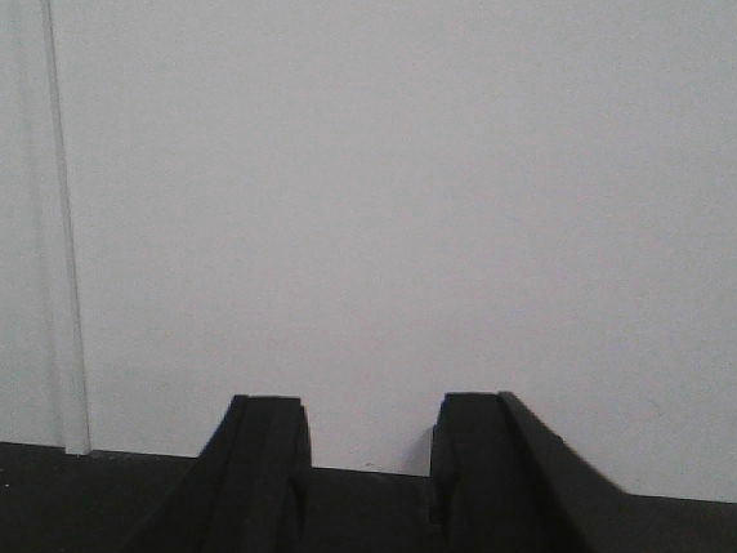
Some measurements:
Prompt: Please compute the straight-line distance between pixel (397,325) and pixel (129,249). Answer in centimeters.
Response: 31.7 cm

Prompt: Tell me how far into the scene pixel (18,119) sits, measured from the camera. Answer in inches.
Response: 27.7 in

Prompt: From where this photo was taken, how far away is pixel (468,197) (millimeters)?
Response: 678 mm

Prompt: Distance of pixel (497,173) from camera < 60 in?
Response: yes

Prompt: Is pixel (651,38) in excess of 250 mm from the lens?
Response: yes

